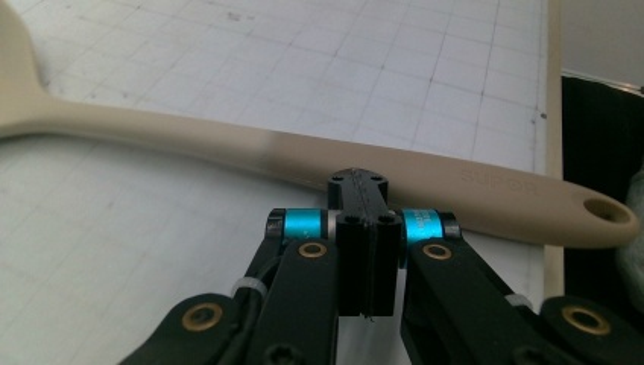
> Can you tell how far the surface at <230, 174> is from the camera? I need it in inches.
Maybe 5.0in.
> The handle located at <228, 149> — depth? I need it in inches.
The depth is 4.1in.
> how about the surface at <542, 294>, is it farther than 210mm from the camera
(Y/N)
N
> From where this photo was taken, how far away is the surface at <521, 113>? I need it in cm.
That's 14.4cm.
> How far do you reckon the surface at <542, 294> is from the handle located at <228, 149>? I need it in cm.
~10.4cm
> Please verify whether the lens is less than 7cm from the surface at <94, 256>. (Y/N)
N
